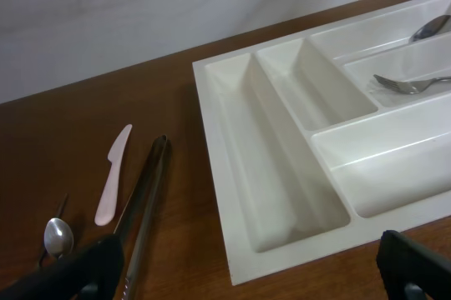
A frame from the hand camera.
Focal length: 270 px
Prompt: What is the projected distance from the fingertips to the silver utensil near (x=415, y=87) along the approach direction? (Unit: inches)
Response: 11.0 in.

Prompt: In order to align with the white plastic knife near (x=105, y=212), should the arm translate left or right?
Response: Pretty sure it's left.

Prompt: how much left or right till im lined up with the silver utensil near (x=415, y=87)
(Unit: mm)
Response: From here, 211 mm to the right.

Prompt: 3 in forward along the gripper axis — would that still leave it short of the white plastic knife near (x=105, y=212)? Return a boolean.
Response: True

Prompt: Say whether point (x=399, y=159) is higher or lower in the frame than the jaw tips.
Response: Point (x=399, y=159) is higher in the frame.

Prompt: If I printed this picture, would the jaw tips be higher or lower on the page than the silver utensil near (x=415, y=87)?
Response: In the picture, the jaw tips appear lower than the silver utensil near (x=415, y=87).

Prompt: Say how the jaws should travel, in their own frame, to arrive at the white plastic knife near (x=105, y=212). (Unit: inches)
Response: It's 6.3 in to the left, 4.6 in down and 6.4 in forward in the gripper's frame.

